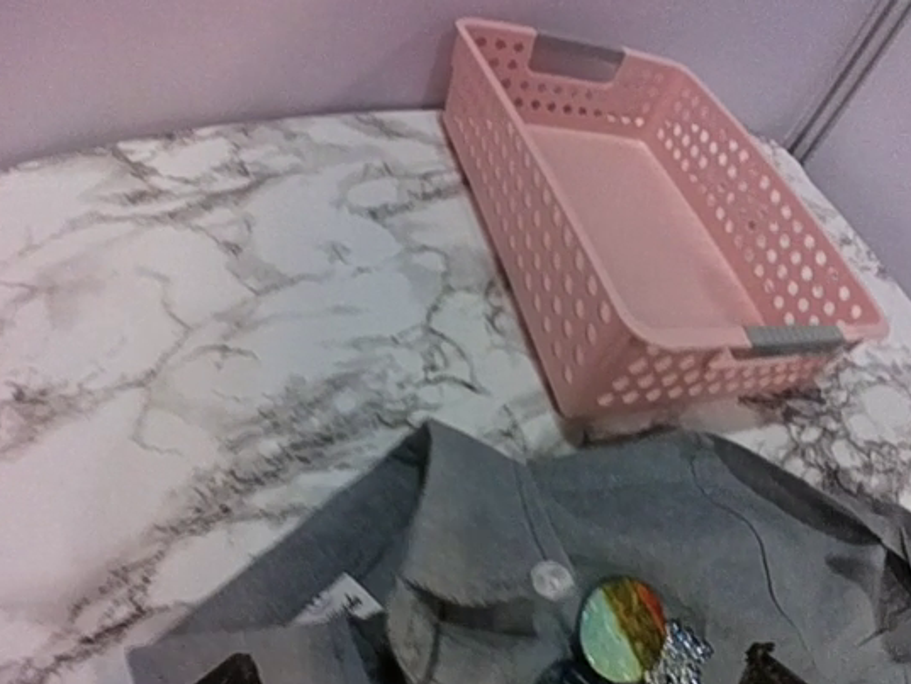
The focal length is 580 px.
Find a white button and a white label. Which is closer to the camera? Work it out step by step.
White button: at (550, 577), depth ≈ 18.5 cm
White label: at (346, 598), depth ≈ 21.3 cm
Compare the depths: 18.5 < 21.3
Closer: white button
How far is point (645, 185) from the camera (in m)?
0.434
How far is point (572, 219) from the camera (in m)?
0.244
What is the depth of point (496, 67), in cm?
37.7
